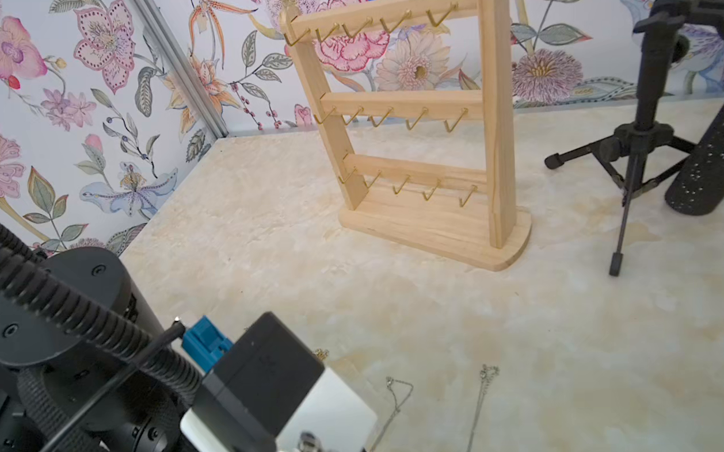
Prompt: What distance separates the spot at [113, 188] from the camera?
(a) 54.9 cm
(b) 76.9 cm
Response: b

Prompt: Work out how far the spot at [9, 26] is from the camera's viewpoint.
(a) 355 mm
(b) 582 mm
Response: b

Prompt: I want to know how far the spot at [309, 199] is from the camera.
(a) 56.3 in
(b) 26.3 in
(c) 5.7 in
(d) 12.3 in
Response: b

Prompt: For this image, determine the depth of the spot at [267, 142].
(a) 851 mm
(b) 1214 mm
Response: a

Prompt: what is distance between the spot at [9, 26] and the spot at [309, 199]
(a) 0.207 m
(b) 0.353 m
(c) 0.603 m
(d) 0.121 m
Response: c

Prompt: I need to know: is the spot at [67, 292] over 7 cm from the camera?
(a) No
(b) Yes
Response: b

